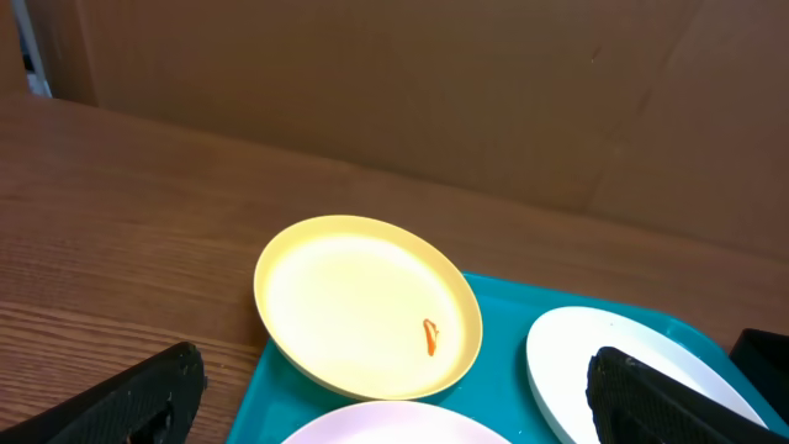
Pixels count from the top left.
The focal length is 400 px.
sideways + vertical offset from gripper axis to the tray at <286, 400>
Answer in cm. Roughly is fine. 7 cm left, then 14 cm down
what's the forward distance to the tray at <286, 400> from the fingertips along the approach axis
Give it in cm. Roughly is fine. 11 cm
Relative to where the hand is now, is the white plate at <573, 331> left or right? right
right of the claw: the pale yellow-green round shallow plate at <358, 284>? no
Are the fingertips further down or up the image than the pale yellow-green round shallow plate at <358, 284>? down
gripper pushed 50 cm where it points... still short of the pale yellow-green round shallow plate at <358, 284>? no
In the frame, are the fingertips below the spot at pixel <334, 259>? yes
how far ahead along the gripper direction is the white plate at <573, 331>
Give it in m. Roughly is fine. 0.21 m
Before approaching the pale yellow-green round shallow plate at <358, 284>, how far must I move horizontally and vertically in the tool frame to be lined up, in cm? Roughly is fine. 3 cm left, then 13 cm down
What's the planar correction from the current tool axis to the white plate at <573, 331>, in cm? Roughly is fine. 16 cm right, then 18 cm down
